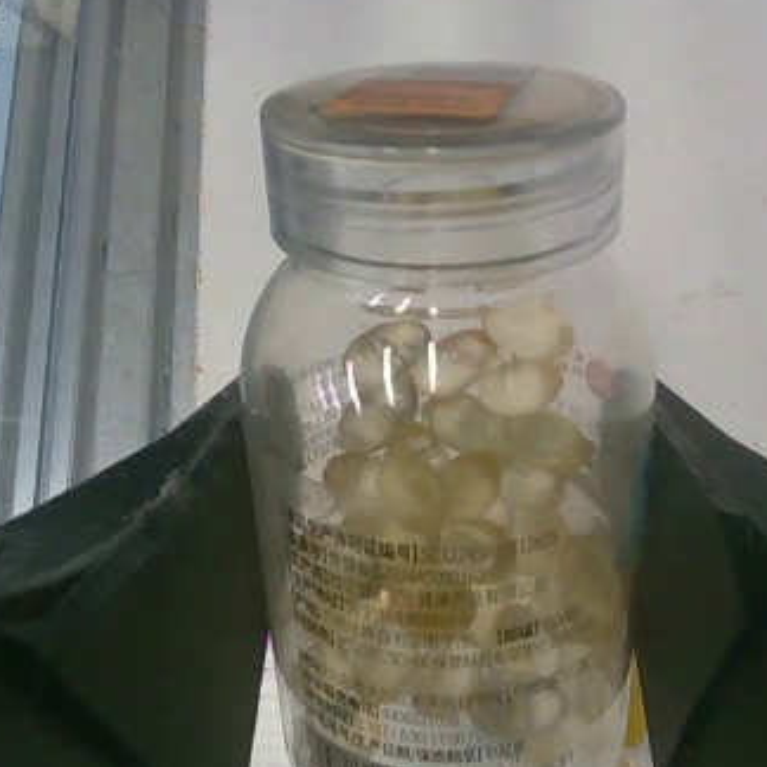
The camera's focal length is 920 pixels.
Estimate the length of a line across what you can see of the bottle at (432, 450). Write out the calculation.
True size ≈ 4.7 cm
Edges: (252, 450), (645, 450)
Apparent size = 645 - 252 = 393 px
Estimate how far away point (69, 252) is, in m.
0.38
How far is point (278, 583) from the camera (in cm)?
11.2
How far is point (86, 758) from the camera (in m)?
0.07
